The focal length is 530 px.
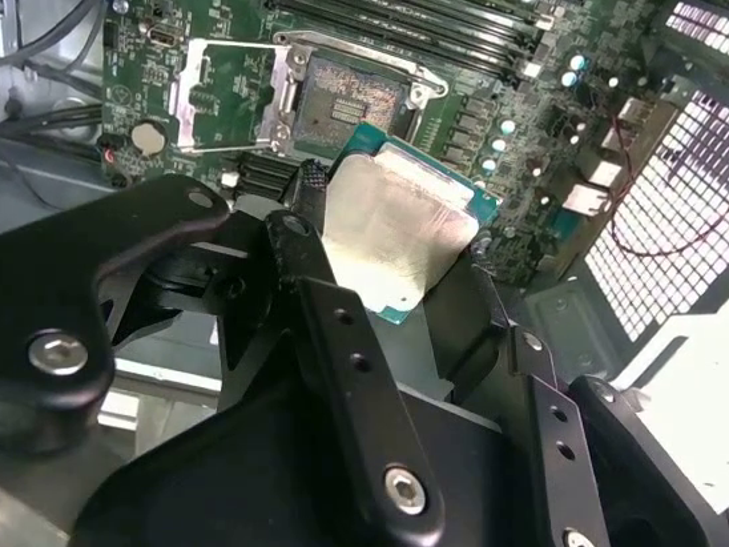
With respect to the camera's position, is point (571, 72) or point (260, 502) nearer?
point (260, 502)

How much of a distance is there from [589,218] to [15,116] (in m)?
0.368

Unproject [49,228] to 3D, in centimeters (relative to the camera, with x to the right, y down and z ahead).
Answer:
(-4.6, -0.7, 7.5)

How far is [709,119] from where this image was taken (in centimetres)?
25.4

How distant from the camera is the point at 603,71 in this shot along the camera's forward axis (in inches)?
11.68

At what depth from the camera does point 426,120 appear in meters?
0.315

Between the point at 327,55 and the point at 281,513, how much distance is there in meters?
0.273

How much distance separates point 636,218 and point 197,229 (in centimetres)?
26.7

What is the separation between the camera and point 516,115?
1.028 ft

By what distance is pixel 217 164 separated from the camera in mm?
332

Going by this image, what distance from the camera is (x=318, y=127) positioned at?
1.029 feet

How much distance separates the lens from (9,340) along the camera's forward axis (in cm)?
5.8

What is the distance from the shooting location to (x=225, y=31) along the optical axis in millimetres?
284

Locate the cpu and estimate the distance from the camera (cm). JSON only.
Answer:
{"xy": [394, 232], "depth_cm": 14.5}

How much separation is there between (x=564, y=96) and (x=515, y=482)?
278mm

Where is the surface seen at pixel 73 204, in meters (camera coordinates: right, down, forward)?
(-0.178, -0.042, 0.316)

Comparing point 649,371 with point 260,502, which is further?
point 649,371

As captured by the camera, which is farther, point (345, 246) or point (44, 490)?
point (345, 246)
